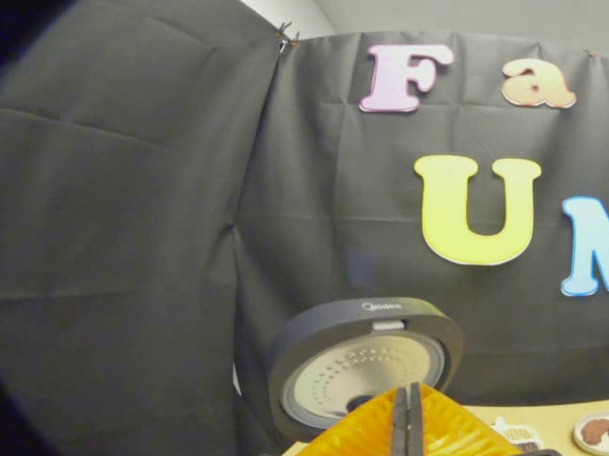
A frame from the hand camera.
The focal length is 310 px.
I'd like to know the distance between the surface at (224,438) and the surface at (448,158).

Approximately 45.0 in

Tell me the distance from the viewpoint to the surface at (448,158).

Approximately 29.8 in

What's the camera's distance to the surface at (537,442)?

Approximately 13.5 in

